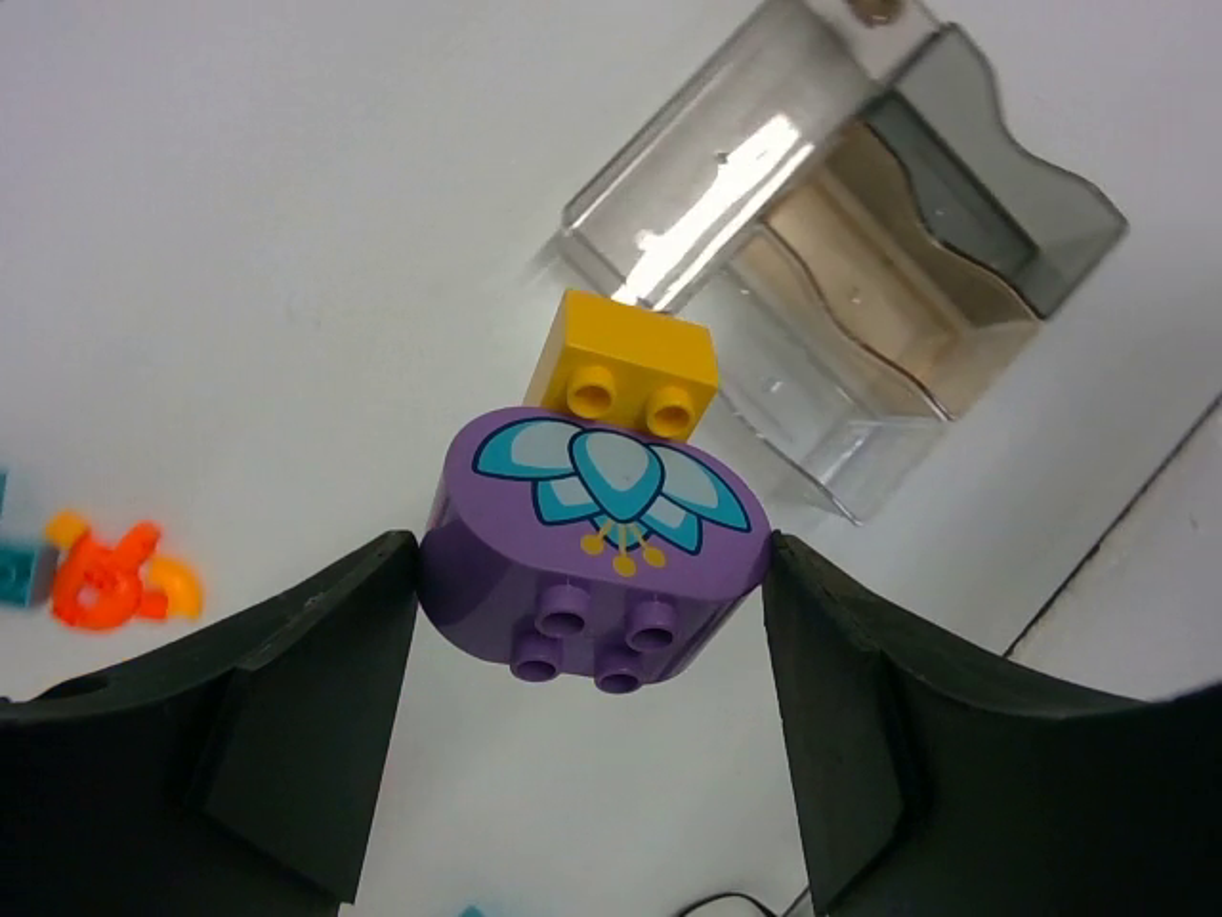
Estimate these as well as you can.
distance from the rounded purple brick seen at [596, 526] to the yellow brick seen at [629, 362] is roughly 0.033m
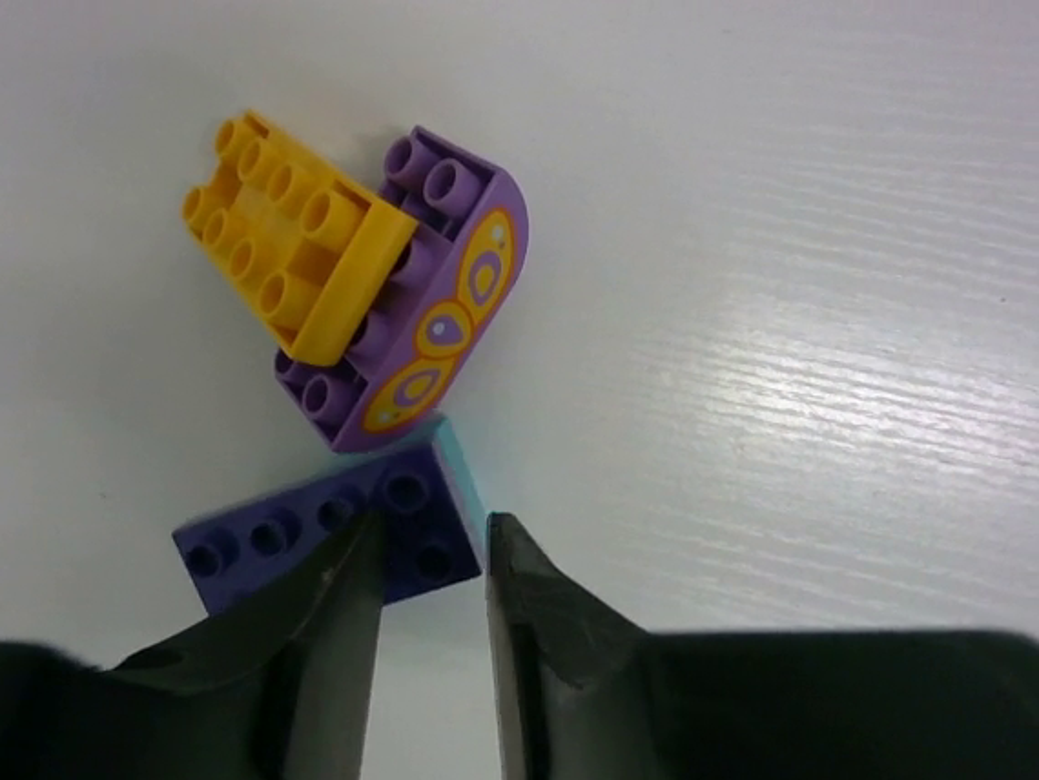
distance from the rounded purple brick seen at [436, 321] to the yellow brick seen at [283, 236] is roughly 0.033m
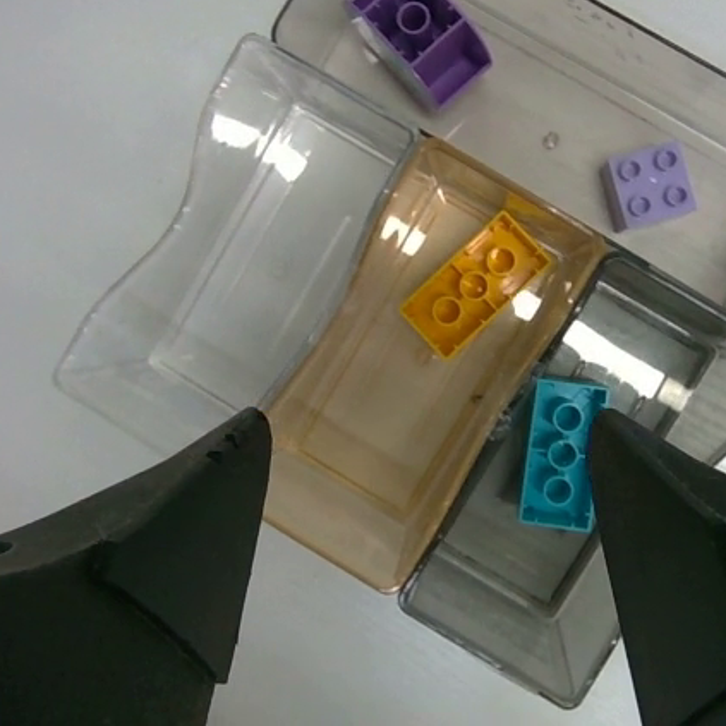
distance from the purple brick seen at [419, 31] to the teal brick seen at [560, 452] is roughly 0.186m
